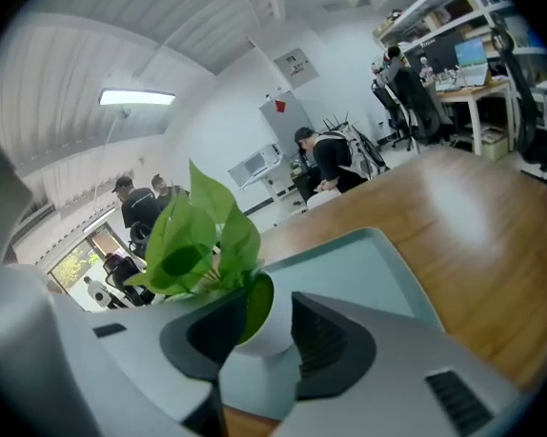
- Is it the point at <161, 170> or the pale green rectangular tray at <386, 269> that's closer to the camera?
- I'd say the pale green rectangular tray at <386, 269>.
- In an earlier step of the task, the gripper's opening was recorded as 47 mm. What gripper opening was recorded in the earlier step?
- 47 mm
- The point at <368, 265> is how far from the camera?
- 184 millimetres or so.
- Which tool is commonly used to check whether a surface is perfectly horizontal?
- A spirit level
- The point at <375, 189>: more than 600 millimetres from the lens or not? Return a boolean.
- False
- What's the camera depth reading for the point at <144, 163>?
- Its depth is about 2835 millimetres.
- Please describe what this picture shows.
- A wide-angle view from a gripper shows its dark-tipped fingers around a white pot holding a leafy green plant, above a tray on a wooden table, with several people in a workspace in the background.
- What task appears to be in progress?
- Grasping or placing a potted plant
